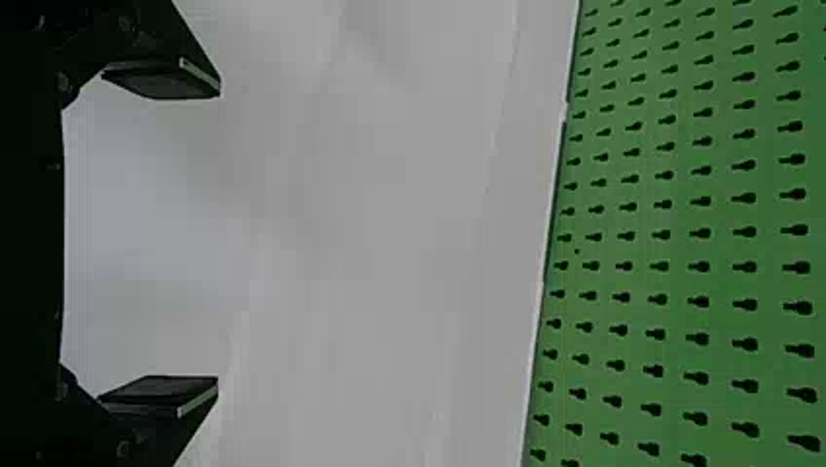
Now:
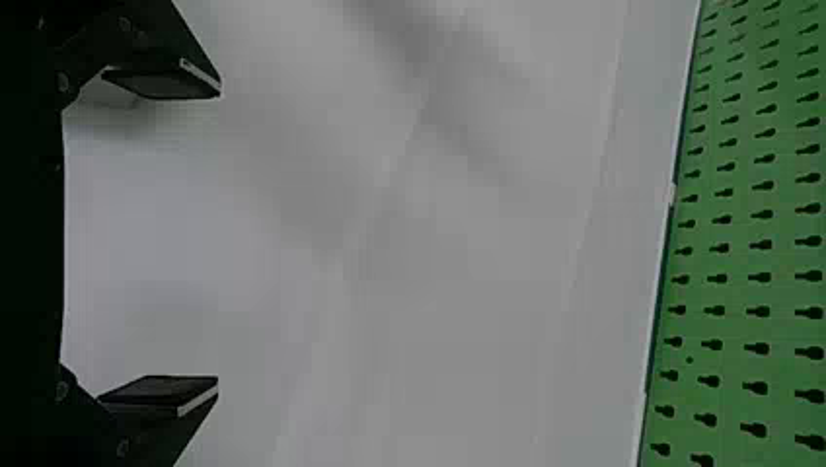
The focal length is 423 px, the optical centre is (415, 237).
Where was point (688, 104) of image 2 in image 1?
[579, 47]
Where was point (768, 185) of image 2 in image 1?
[638, 121]
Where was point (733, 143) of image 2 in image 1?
[613, 84]
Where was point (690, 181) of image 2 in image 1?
[579, 118]
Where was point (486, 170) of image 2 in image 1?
[407, 99]
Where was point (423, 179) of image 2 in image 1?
[350, 105]
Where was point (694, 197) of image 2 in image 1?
[581, 132]
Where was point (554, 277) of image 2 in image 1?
[467, 200]
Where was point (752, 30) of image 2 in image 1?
out of view
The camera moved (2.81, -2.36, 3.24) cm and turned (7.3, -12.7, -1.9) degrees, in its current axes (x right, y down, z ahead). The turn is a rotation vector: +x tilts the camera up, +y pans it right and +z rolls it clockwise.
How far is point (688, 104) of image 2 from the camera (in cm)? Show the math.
In image 1: (579, 47)
Lens distortion: small
With the camera's turn undone = (579, 47) rotated by (-7.3, 12.7, 1.9) degrees = (693, 98)
Disparity in y = 98 - 104 = -6 px, too small to triangulate
Depth by eye: about 82.3 cm
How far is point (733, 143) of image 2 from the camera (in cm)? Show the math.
In image 1: (613, 84)
Lens distortion: small
With the camera's turn undone = (613, 84) rotated by (-7.3, 12.7, 1.9) degrees = (737, 134)
Disparity in y = 134 - 143 = -9 px, too small to triangulate
Depth by eye: about 71.9 cm
